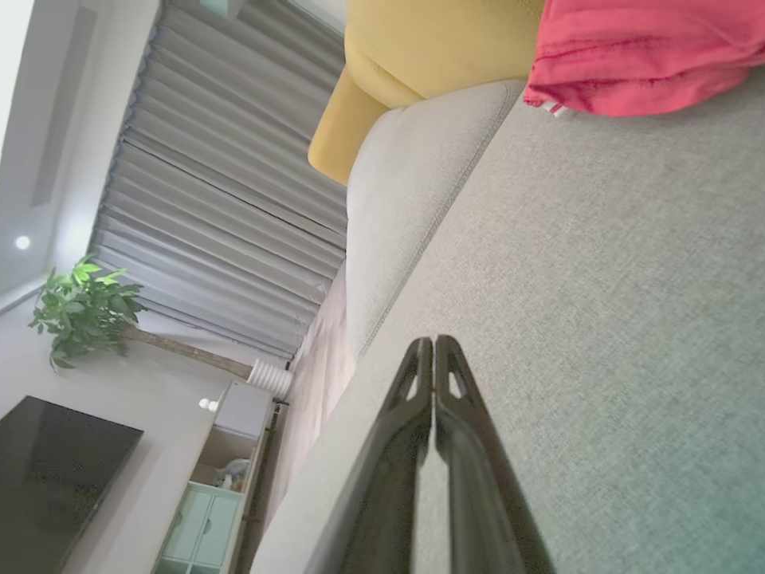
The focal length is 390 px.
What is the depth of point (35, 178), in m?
2.701
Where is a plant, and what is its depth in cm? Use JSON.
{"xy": [82, 308], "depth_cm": 264.3}
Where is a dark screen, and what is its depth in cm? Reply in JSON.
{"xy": [15, 477], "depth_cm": 193.5}
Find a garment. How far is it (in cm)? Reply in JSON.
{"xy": [677, 47], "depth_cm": 15.2}
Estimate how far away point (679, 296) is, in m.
0.147
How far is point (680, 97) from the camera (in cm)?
16.0
